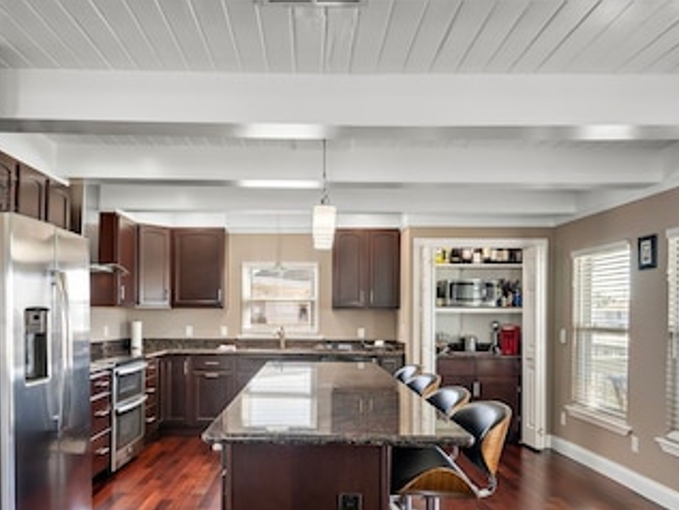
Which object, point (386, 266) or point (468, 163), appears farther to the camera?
point (386, 266)

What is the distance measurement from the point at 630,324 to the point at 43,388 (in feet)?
14.2

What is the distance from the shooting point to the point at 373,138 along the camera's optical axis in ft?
11.8

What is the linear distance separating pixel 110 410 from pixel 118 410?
0.15 metres

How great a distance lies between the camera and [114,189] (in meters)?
5.94

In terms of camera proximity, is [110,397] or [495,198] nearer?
[110,397]

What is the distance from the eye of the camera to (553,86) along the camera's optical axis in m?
3.43

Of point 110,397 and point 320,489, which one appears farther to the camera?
point 110,397

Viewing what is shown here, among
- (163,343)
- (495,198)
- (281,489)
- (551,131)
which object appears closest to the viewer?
(281,489)

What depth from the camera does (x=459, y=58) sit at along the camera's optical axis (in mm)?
3173

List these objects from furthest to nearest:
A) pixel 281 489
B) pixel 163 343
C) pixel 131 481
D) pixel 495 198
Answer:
pixel 163 343
pixel 495 198
pixel 131 481
pixel 281 489

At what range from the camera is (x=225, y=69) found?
10.7 feet

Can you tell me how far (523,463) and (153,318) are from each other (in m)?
4.31

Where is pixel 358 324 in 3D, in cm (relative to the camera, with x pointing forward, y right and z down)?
(750, 21, 84)

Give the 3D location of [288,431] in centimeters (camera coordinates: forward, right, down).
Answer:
(223, -19, 64)

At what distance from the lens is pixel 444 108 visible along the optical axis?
338 centimetres

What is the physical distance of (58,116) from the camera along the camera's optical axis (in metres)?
3.25

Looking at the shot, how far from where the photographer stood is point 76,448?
349cm

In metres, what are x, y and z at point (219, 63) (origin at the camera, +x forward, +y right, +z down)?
(3.19, -0.60, -0.92)

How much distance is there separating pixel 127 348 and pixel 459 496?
5.11 meters

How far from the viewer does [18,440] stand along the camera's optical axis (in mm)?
2836

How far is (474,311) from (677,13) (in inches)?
197

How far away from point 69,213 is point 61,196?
1.02 ft
